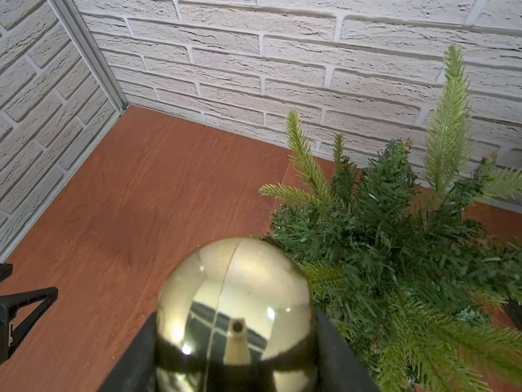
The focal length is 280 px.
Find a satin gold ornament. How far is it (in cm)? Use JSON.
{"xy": [237, 355], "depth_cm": 6.9}
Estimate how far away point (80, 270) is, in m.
0.580
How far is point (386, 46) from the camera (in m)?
0.435
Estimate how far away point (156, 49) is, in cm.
63.5
